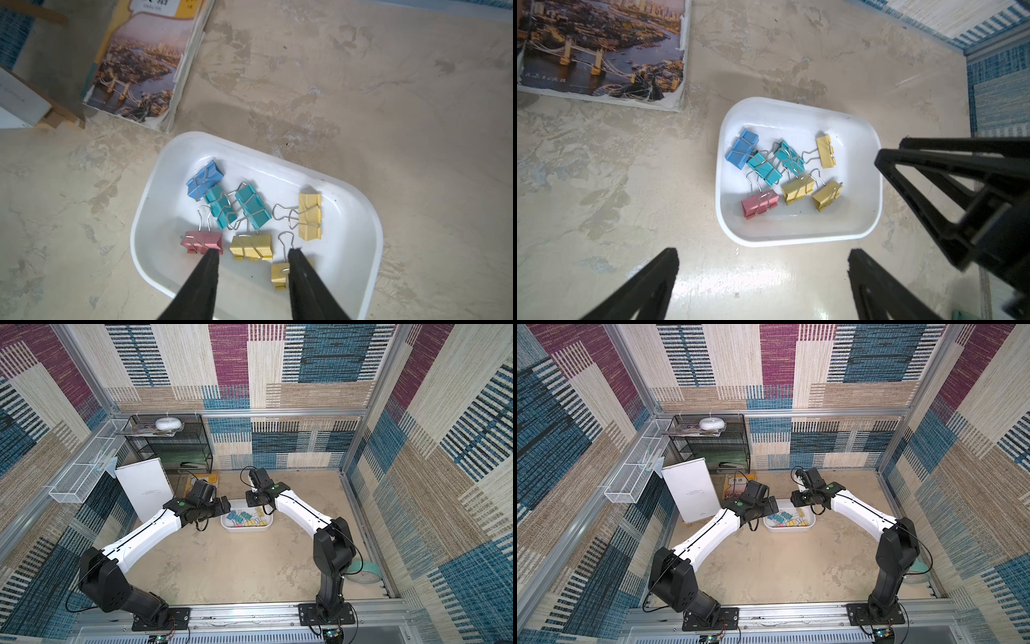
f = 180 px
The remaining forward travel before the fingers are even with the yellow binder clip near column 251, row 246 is 9.2 centimeters.
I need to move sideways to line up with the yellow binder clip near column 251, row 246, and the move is 0.4 centimeters to the left.
